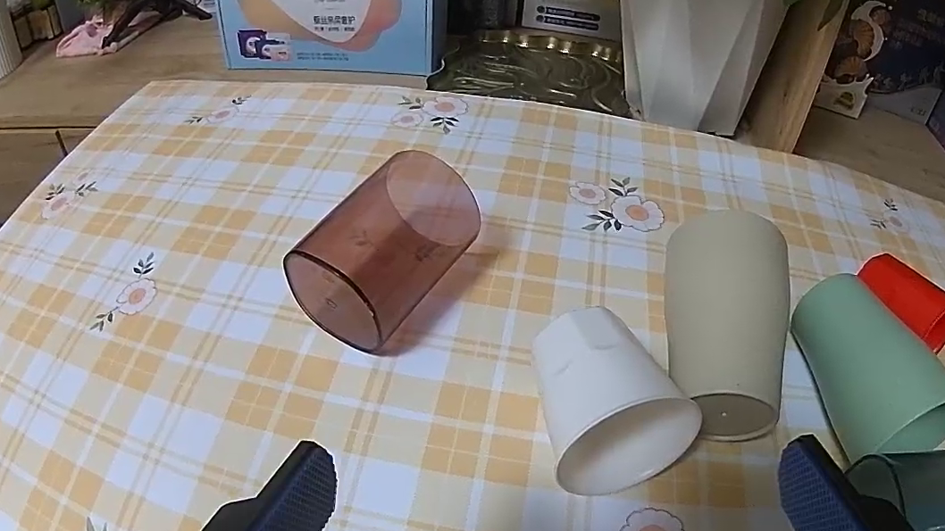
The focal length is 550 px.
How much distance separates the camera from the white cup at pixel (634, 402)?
About 20.5 centimeters
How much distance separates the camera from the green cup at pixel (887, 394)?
About 22.7 centimeters
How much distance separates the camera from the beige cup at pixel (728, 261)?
About 26.9 centimeters
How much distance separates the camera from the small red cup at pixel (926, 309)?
About 27.6 centimeters
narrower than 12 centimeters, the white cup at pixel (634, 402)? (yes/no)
Yes
